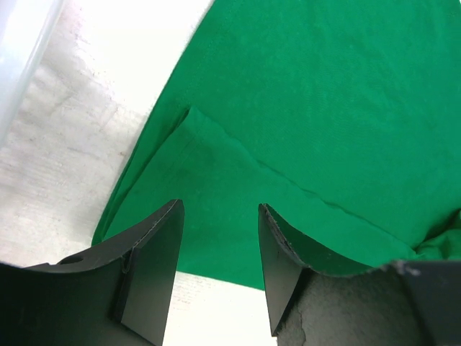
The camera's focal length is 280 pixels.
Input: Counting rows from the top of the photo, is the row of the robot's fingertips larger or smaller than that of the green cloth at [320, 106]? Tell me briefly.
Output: The row number is larger for the robot's fingertips.
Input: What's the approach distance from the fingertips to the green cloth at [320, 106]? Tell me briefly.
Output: Around 130 mm to go.
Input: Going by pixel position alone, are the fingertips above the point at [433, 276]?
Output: Yes.
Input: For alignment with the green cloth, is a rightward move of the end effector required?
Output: Yes
